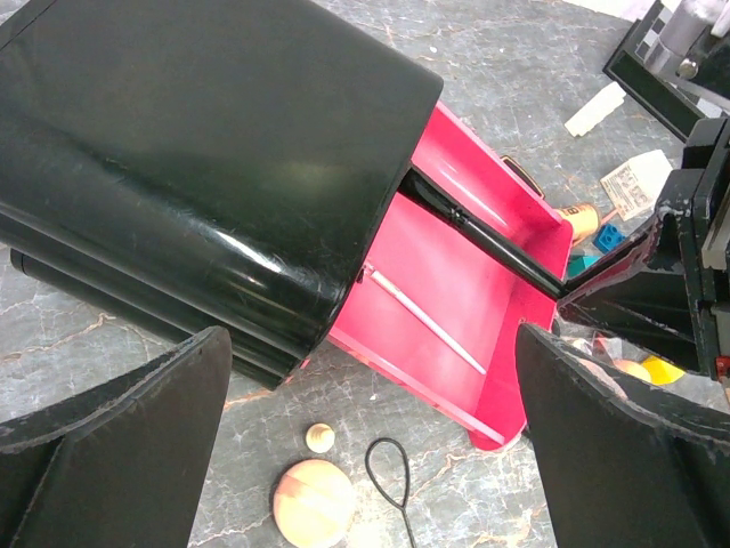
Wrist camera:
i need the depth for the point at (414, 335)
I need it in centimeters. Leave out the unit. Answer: 30.1
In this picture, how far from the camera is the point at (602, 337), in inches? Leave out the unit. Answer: 19.2
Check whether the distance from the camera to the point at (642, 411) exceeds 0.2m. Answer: No
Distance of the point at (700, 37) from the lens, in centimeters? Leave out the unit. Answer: 13.6
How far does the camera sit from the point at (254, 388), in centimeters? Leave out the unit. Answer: 37.5
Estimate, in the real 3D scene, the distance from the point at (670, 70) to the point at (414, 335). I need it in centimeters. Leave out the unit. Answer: 19.5
